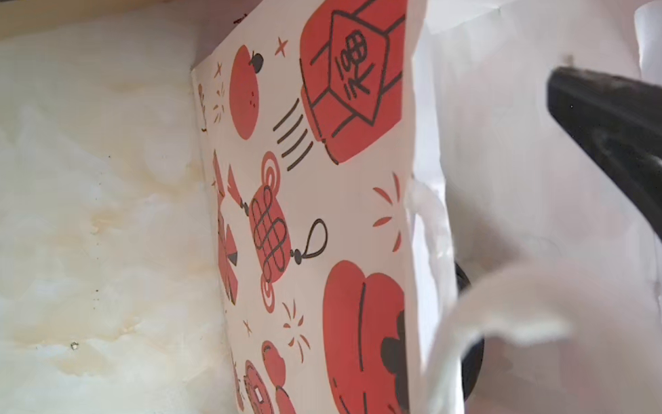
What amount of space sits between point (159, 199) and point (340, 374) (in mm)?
194

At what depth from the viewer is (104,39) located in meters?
0.282

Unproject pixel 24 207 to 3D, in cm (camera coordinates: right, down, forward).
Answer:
(-15.3, -0.1, 26.8)

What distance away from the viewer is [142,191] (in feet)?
0.956

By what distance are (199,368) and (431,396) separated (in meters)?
0.251

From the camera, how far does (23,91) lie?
0.267 m

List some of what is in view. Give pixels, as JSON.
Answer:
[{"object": "white twisted paper handle", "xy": [464, 315]}]

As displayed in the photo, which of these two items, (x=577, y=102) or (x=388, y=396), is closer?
(x=577, y=102)

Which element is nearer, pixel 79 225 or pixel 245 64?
pixel 245 64

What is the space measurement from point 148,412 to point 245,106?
0.192 m

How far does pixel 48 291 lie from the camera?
273 millimetres

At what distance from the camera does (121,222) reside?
0.941 ft

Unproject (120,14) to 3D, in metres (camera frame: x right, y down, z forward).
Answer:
(-0.117, -0.104, 0.285)

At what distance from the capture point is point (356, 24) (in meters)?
0.116

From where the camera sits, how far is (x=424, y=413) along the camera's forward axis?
84mm

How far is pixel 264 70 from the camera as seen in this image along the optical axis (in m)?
0.178

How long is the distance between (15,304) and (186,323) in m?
0.083

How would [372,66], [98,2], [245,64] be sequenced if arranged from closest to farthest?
[372,66], [245,64], [98,2]
